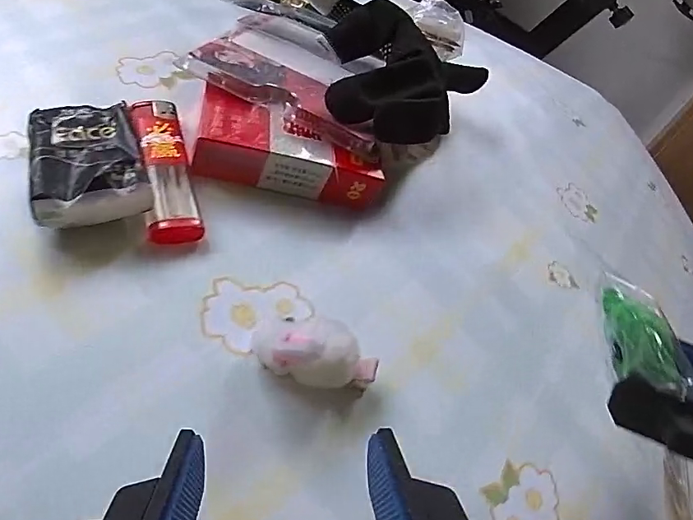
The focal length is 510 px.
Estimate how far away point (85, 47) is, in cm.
24.7
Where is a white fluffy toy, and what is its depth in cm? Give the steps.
Location: (316, 352)
Edge pixels: (253, 351), (359, 353)
Size in pixels = √((359 - 253)² + (353 - 351)²) = 106 px
Physical size ≈ 3.7 cm
Distance = focal length × physical size / size in pixels = 510 × 3.7 / 106 = 17.8 cm
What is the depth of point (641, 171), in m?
0.428
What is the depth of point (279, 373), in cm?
17.5
